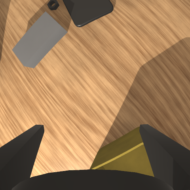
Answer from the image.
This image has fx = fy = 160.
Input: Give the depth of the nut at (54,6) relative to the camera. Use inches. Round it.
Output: The depth is 10 in.
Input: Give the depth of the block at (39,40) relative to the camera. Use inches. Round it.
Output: The depth is 9 in.
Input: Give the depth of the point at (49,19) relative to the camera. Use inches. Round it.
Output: The depth is 9 in.
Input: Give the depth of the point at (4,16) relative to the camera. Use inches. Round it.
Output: The depth is 11 in.
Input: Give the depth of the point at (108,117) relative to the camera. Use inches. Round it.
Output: The depth is 10 in.
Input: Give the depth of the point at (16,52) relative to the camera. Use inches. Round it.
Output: The depth is 10 in.
